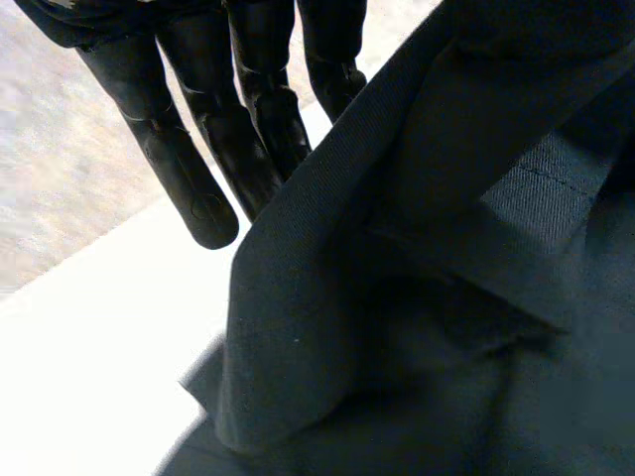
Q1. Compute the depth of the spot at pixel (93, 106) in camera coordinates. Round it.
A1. about 54 centimetres

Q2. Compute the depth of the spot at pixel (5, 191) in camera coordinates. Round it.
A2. about 51 centimetres

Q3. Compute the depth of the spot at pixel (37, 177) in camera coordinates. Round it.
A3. about 52 centimetres

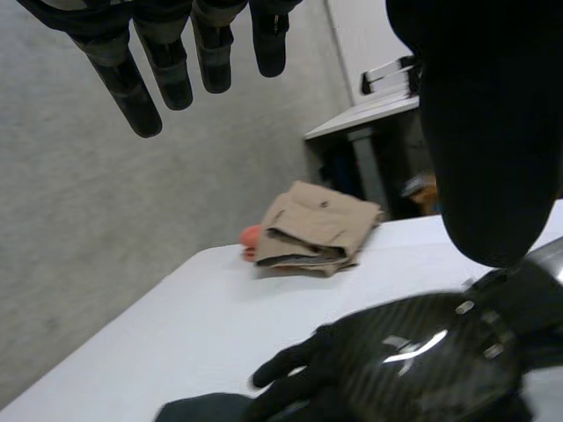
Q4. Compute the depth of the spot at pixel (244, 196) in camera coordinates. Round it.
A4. about 128 centimetres

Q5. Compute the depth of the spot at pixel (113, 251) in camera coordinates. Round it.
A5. about 80 centimetres

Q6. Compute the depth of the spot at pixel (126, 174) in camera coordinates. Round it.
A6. about 85 centimetres

